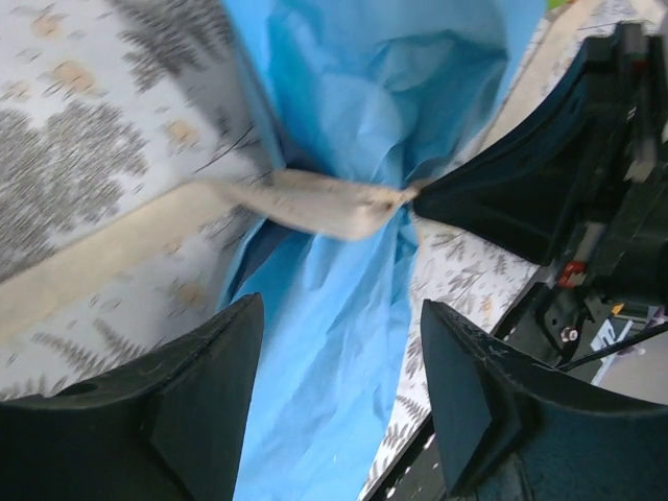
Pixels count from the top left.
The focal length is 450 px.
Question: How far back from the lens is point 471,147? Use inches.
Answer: 13.8 in

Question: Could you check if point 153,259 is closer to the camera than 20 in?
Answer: yes

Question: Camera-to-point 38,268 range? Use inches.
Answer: 9.2 in

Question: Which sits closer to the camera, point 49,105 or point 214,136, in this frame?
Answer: point 49,105

